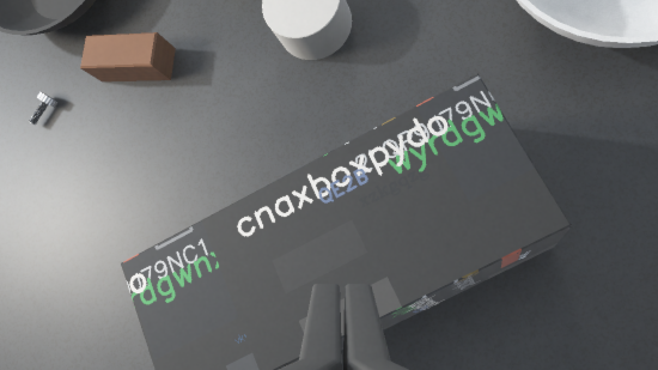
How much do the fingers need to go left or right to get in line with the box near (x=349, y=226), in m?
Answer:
right 0.008
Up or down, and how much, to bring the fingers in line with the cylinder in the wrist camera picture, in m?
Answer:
up 0.024
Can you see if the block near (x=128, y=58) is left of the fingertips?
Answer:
yes
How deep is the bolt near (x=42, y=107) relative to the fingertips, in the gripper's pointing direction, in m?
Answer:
0.321
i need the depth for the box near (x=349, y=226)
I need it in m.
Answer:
0.294
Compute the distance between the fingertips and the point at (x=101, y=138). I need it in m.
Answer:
0.354
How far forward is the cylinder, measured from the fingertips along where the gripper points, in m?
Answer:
0.281
